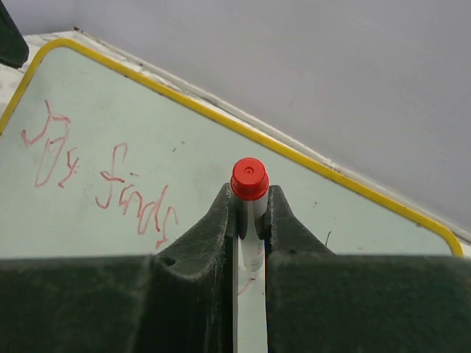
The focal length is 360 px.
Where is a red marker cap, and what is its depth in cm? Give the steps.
Pixel: (248, 181)
Opposite edges: (249, 157), (249, 200)
Size in pixels = 200 - 157 = 43 px
Real size ≈ 1.2 cm
Distance from the camera = focal length × real size / size in pixels = 360 × 1.2 / 43 = 10.0 cm
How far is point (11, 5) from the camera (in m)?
0.645
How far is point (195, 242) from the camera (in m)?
0.087
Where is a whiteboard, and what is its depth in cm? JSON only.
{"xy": [101, 162], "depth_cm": 23.0}
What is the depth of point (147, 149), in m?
0.228
